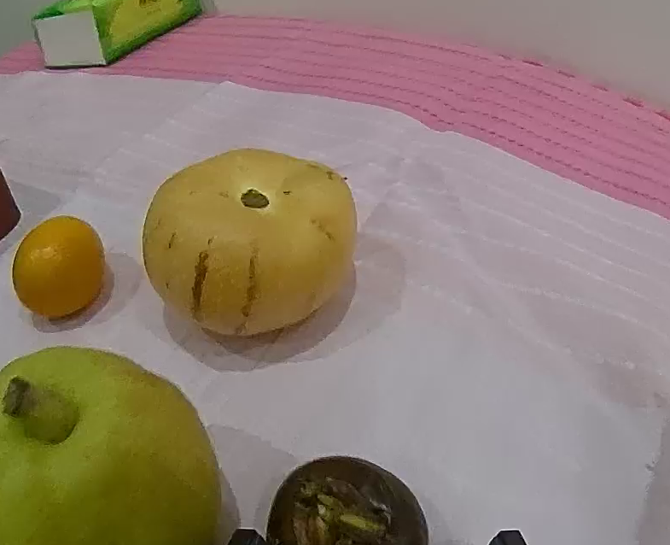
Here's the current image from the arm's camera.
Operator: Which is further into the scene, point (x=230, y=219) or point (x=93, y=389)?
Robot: Point (x=230, y=219).
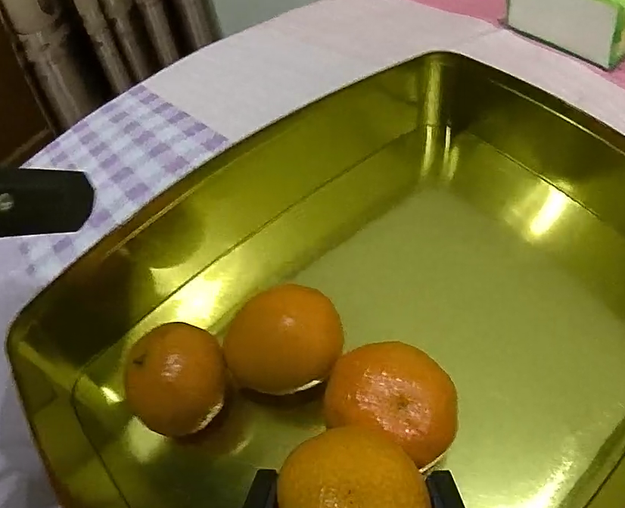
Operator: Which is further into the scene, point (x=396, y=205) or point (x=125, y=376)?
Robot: Point (x=396, y=205).
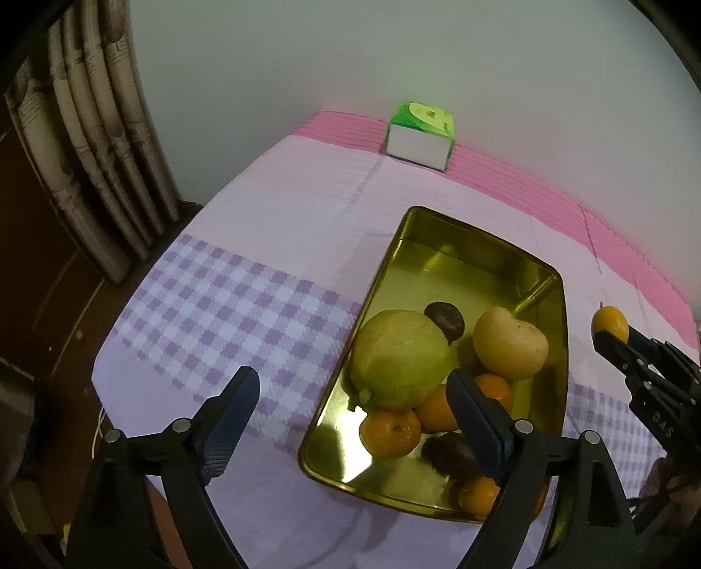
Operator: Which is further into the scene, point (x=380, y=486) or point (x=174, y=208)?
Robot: Point (x=174, y=208).
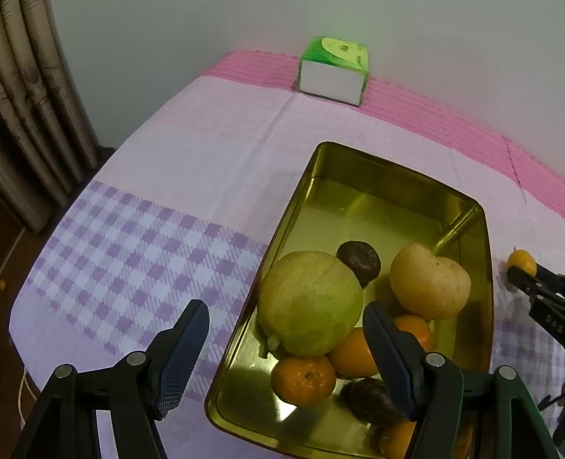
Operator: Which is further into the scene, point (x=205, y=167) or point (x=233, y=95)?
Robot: Point (x=233, y=95).
